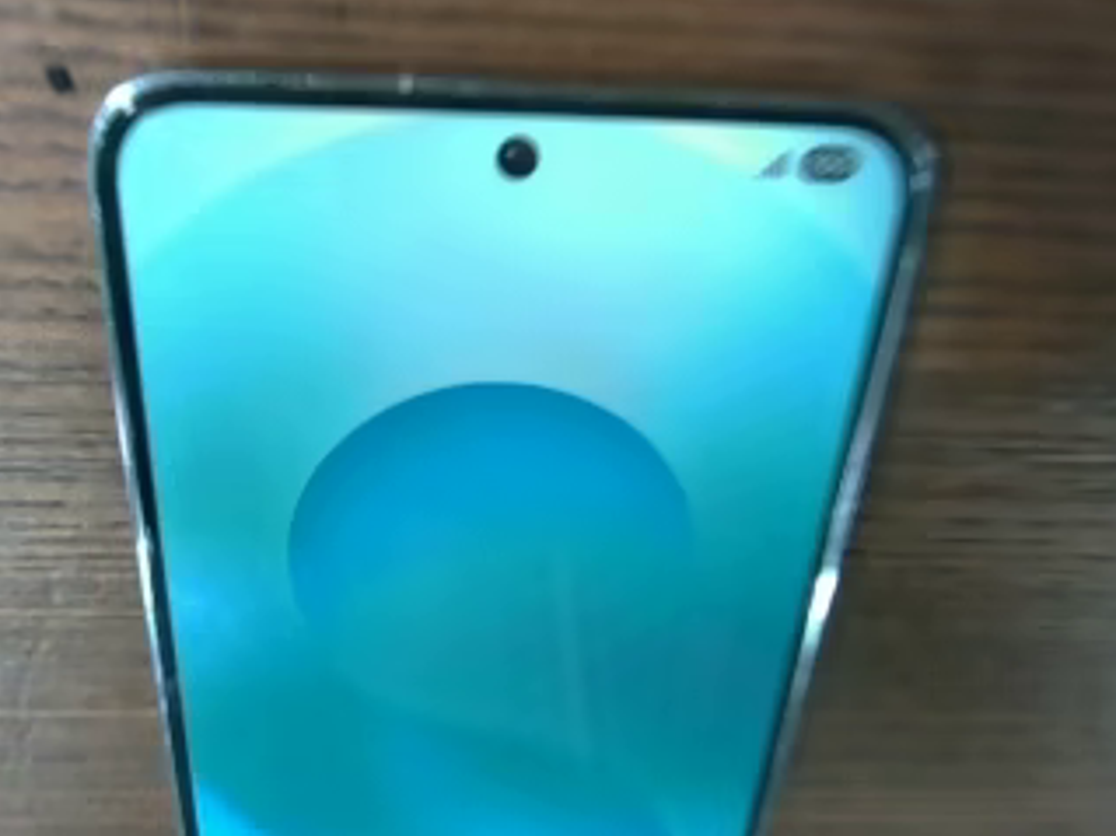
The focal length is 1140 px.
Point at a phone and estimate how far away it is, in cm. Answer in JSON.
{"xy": [505, 313], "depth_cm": 10.2}
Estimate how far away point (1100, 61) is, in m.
0.10
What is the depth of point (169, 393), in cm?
10.4
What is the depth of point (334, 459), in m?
0.11
